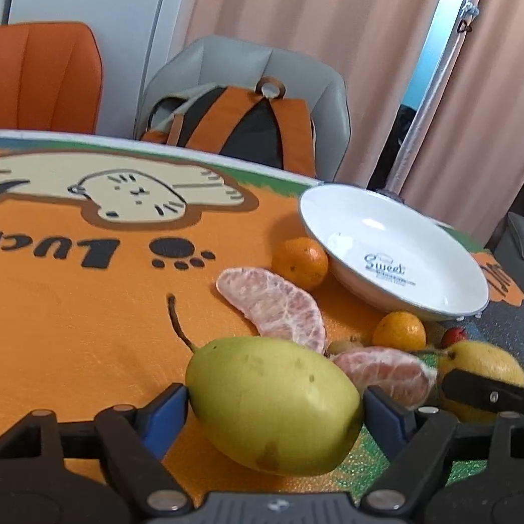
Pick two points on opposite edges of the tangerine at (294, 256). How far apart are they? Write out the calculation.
True size ≈ 4.2 cm
Edges: (277, 246), (326, 275)
Size in pixels = sqrt((326 - 277)^2 + (275 - 246)^2) = 57 px
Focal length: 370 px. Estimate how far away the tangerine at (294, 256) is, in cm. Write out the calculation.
Distance = focal length * true size / size in pixels = 370 * 4.2 / 57 = 27.3 cm
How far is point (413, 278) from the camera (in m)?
0.361
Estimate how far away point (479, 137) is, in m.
1.463
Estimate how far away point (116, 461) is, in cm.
7.0
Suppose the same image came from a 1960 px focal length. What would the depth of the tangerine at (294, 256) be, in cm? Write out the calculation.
Distance = focal length * true size / size in pixels = 1960 * 4.2 / 57 = 144.4 cm
